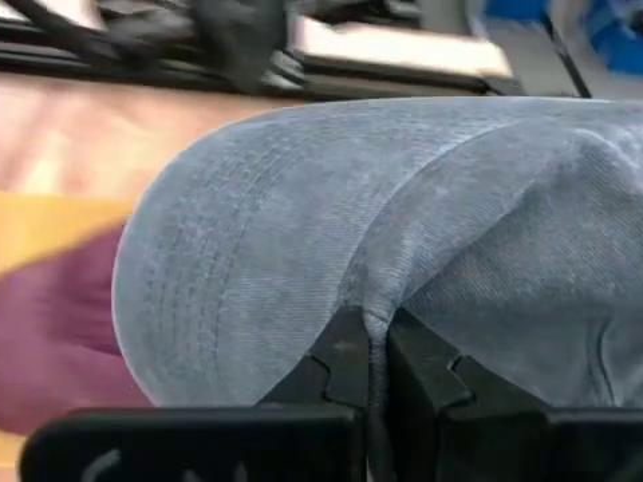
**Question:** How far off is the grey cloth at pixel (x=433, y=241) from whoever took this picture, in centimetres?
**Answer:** around 10.2 cm

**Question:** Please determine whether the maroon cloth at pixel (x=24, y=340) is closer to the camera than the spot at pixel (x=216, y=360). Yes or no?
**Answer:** no

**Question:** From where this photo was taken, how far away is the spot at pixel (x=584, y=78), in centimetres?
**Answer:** around 214.2 cm

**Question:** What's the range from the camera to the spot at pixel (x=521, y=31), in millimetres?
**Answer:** around 2363 mm

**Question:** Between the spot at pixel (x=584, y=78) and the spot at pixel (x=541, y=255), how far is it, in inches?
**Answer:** around 99.5 in

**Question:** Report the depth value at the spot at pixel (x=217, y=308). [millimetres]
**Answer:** around 122 mm

